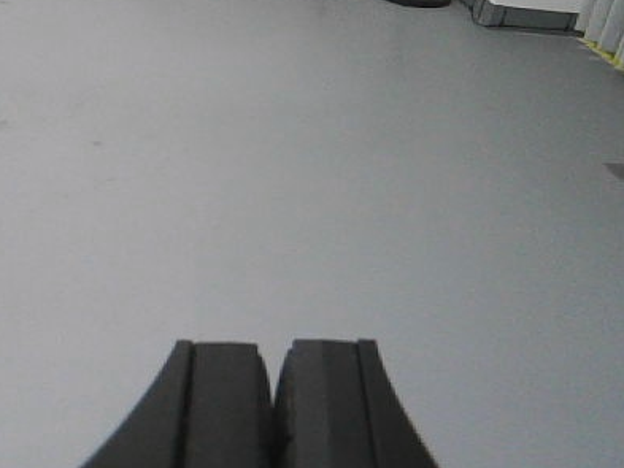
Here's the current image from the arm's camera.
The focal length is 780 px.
(1) depth of the spot at (42, 237)
[m] Digits only.
Solution: 1.6
(2) Out of the spot at (38, 403) and the spot at (186, 254), which one is the farther away?
Solution: spot at (186, 254)
(3) How far from the camera would you say the spot at (165, 122) is? [m] Digits only.
Solution: 2.1
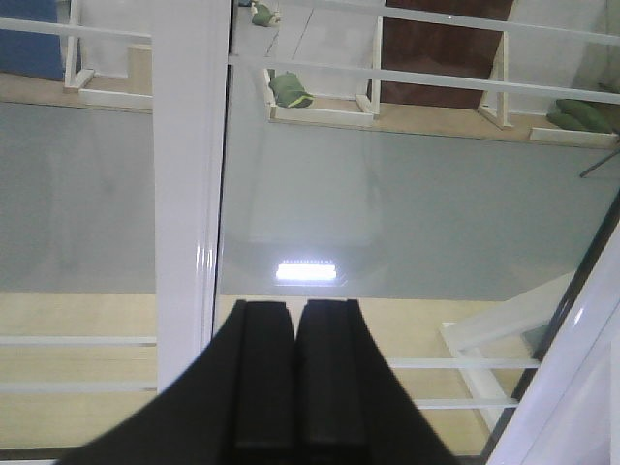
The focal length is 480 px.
(4) depth of the spot at (540, 443)
[m] Digits only.
Solution: 0.9
(5) Out of the spot at (190, 301) and the spot at (281, 418), which one is the farther away?
Solution: spot at (190, 301)
(6) How far from the camera would you say the spot at (352, 334) is? [m] Digits only.
Solution: 0.1
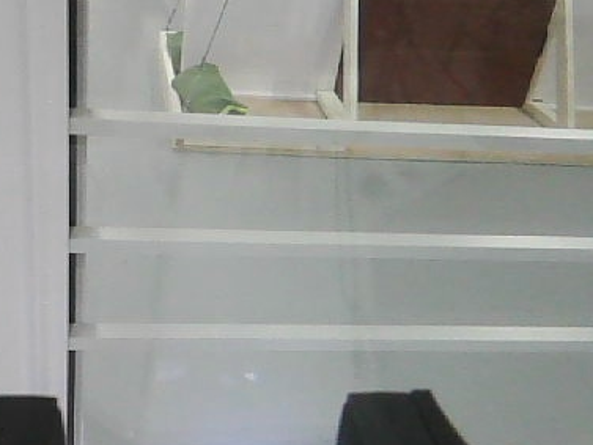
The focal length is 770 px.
(7) depth of the spot at (40, 280)
[m] Digits only.
Solution: 0.4
(8) Out of the spot at (69, 47) and the spot at (269, 261), which one is the farther away?
Solution: spot at (269, 261)
(9) How far from the camera would you say the spot at (500, 250) is? [m] Digits only.
Solution: 0.4
